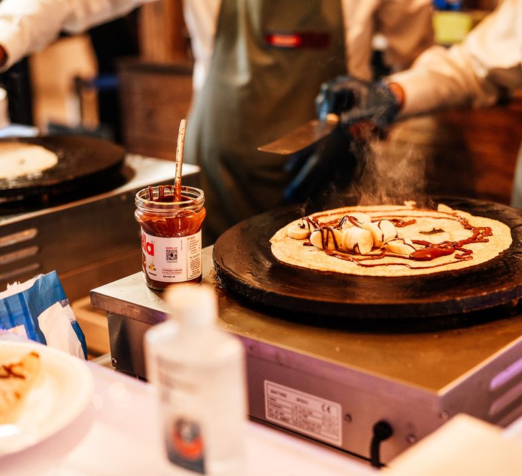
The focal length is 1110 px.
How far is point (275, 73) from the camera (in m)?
2.10
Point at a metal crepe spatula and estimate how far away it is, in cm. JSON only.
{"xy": [302, 137], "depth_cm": 162.2}
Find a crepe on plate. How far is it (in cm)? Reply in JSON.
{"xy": [391, 241], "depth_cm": 135.8}
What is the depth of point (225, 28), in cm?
214.7
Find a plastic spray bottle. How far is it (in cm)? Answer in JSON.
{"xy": [198, 385], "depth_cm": 93.9}
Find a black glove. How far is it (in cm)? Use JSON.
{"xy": [357, 101], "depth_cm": 189.1}
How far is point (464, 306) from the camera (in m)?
1.22
